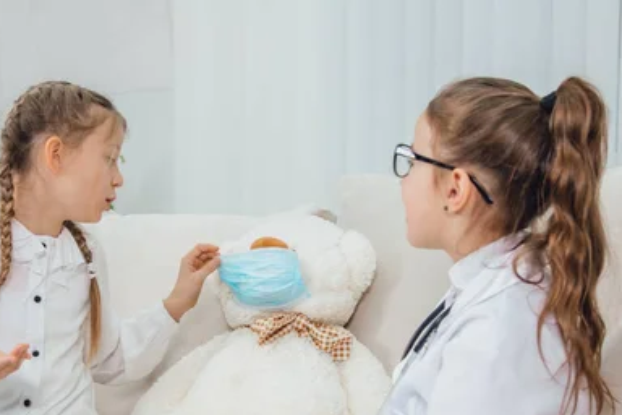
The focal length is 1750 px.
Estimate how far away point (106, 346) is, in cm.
262.3
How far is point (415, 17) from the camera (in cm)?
320.3
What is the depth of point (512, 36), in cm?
308.9
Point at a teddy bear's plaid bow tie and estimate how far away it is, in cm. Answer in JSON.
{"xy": [305, 329], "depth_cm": 257.4}
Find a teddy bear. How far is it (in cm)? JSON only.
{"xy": [250, 370], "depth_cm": 255.2}
